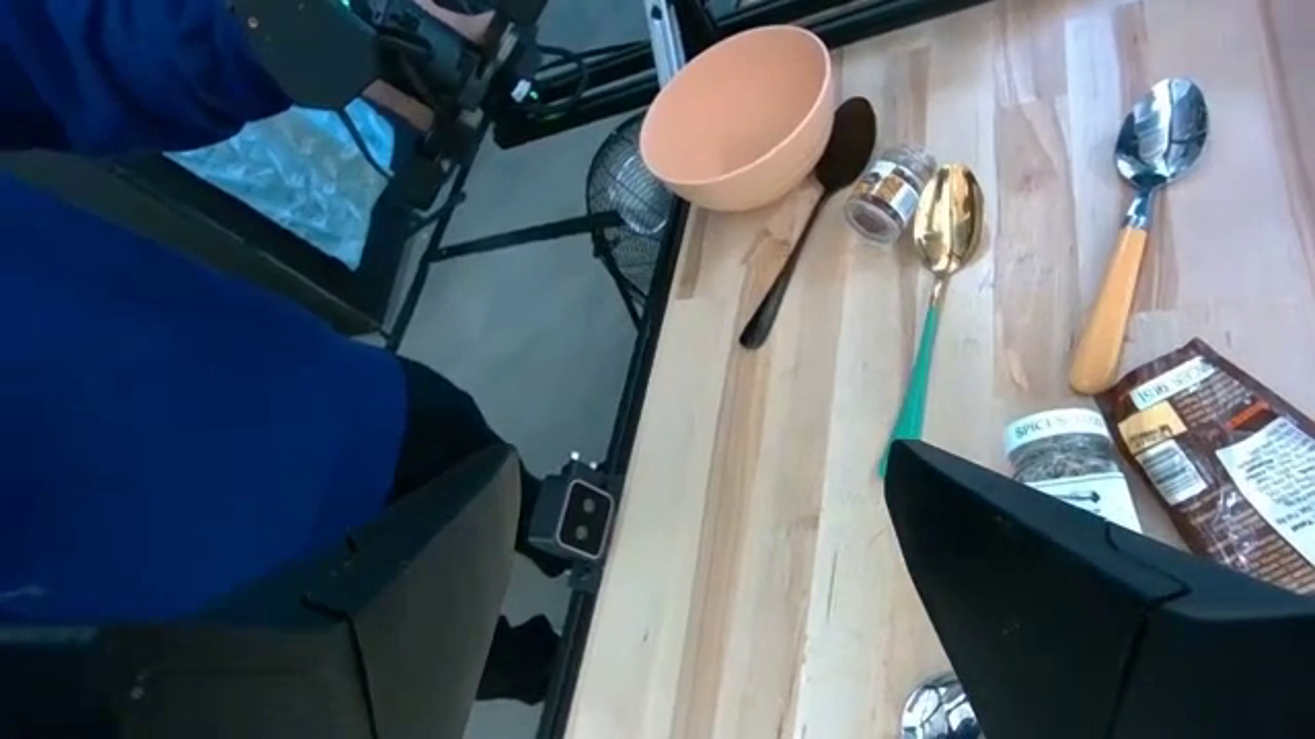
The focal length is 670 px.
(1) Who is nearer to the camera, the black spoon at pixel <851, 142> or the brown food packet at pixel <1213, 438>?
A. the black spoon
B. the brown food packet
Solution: B.
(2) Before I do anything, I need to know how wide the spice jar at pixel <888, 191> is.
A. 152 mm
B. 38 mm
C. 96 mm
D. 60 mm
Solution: B.
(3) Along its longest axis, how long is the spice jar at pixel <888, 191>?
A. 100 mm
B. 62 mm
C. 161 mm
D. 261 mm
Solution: B.
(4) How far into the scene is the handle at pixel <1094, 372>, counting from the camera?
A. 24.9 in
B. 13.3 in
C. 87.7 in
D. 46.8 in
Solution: B.
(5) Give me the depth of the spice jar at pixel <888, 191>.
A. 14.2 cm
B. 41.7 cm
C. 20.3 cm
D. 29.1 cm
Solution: B.
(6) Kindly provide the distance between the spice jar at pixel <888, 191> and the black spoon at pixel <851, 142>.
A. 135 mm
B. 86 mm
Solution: B.
